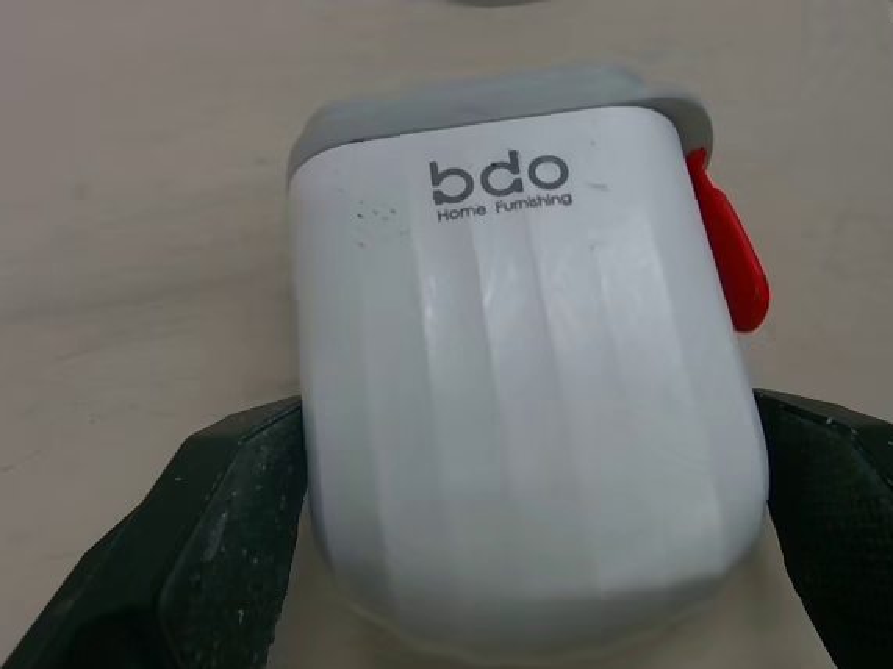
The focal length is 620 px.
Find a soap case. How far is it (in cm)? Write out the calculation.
Pixel: (518, 391)
Opposite edges: (302, 387), (736, 342)
Apparent span = √((736 − 302)² + (387 − 342)²) = 436 px
Physical span ≈ 5.8 cm
Distance = focal length × physical span / apparent span = 620 × 5.8 / 436 = 8.2 cm
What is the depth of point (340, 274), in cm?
8.5
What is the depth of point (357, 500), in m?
0.072
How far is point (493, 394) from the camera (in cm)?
7.5
